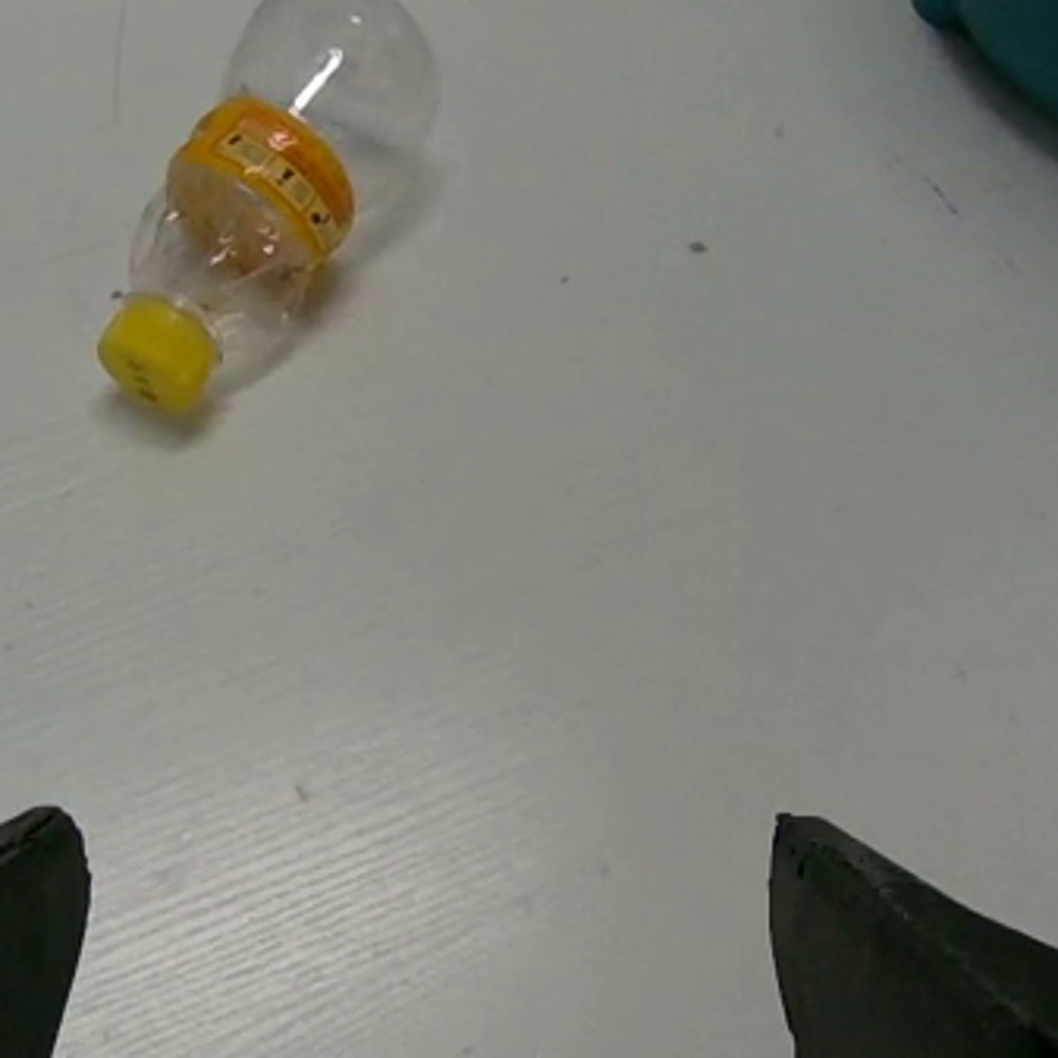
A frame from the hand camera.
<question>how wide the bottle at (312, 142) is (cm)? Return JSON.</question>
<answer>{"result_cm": 5.4}</answer>
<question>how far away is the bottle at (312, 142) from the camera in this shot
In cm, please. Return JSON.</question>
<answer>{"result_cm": 37.0}</answer>
